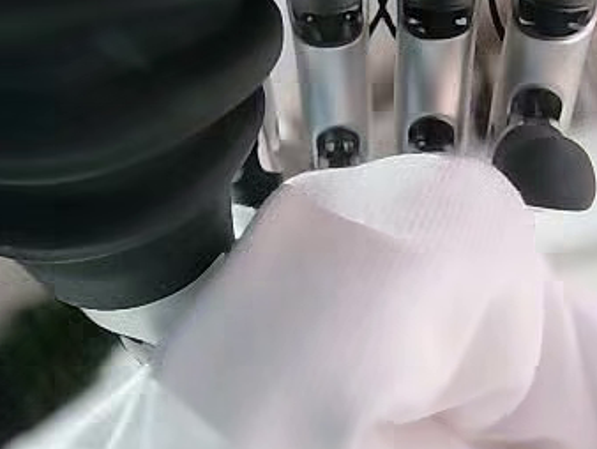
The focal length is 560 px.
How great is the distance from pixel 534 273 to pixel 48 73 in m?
0.074

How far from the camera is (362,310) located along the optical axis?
0.251 feet

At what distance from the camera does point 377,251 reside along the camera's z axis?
79 millimetres

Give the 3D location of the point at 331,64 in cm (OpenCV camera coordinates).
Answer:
(0.8, -3.9, 13.8)

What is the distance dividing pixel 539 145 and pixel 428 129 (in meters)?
0.029

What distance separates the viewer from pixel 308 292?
0.079 metres

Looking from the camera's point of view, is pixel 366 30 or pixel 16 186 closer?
pixel 16 186

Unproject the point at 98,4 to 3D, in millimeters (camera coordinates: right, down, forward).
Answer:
(-17, -19, 51)

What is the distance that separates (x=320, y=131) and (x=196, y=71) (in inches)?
3.37

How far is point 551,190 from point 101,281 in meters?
0.096

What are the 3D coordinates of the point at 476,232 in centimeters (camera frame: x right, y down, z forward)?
(2.7, 0.1, 8.3)

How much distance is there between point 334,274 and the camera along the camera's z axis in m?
0.079

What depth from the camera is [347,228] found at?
82 millimetres

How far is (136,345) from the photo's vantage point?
9.3 centimetres

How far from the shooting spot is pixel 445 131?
14.0 centimetres

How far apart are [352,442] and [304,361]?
0.013 m

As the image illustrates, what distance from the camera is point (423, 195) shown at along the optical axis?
3.36 inches

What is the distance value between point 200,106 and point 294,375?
0.122 ft

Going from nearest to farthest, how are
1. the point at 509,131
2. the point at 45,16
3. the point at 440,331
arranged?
the point at 45,16, the point at 440,331, the point at 509,131

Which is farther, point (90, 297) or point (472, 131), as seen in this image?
point (472, 131)

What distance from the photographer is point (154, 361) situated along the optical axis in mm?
86

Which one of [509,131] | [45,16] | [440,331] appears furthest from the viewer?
[509,131]

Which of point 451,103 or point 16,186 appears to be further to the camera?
point 451,103
